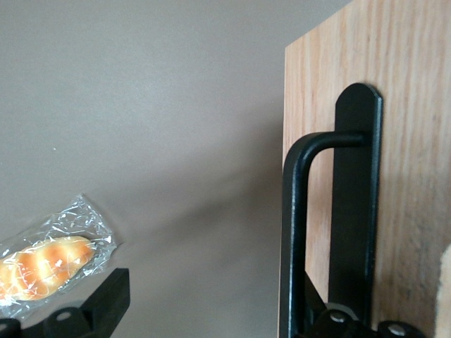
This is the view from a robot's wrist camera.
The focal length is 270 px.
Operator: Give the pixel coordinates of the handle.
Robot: (295, 232)
